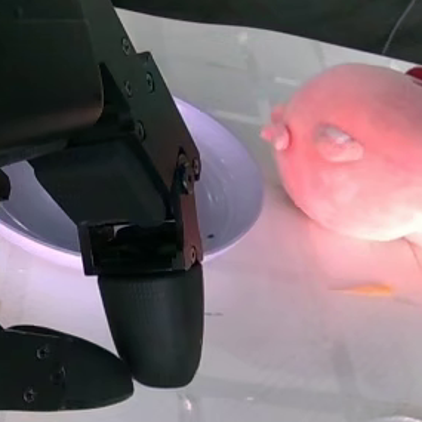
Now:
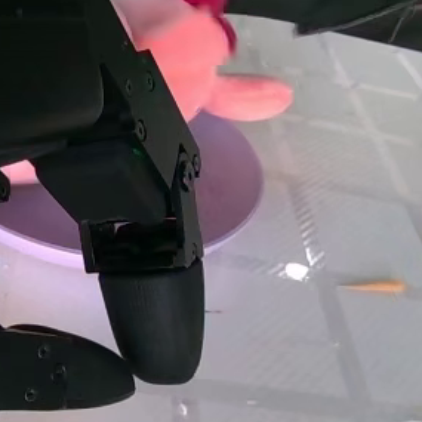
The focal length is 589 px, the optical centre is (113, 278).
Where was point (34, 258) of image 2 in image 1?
[47, 263]
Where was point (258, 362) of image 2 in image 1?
[256, 361]
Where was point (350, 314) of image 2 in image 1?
[342, 317]
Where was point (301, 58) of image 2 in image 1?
[297, 69]
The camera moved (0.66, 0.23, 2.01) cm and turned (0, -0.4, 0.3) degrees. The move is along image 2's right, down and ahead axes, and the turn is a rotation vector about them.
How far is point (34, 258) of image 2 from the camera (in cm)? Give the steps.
In image 1: (47, 263)
Lens distortion: small
Without the rotation = (47, 263) rotated by (0, 0.4, -0.3) degrees = (51, 263)
Parallax in x = 51 - 34 = 17 px
Pixels from centre = 51 - 113 = -62 px
Depth = (focal length * move right - pixels from centre * move ahead) / parallax = (589 * 0.66 - (-62) * 2.01) / 17 = (388.74 - (-124.62)) / 17 = 513.36 / 17 = 30.2 cm
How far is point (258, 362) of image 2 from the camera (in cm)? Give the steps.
In image 1: (256, 361)
Lens distortion: small
Without the rotation = (256, 361) rotated by (0, 0.4, -0.3) degrees = (261, 360)
Parallax in x = 261 - 258 = 3 px, too small to triangulate
Depth by eye ~ 27.8 cm
